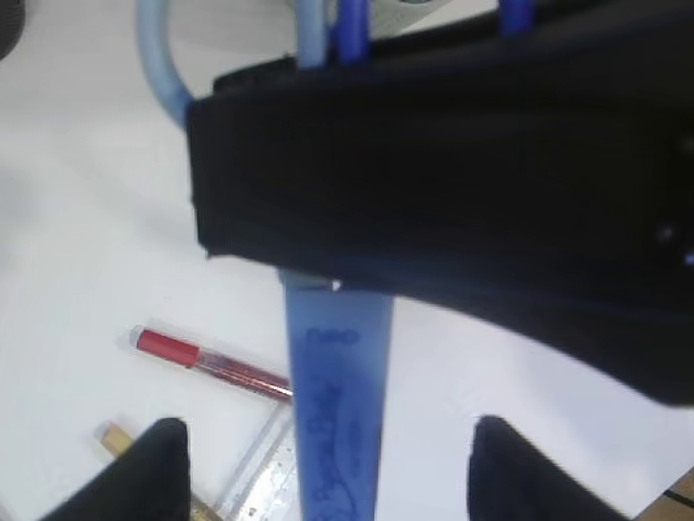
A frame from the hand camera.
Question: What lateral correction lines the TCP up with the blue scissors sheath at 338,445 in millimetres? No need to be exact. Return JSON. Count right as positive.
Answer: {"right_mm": 1}

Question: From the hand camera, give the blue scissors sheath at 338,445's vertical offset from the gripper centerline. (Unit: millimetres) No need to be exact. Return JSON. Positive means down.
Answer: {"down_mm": -9}

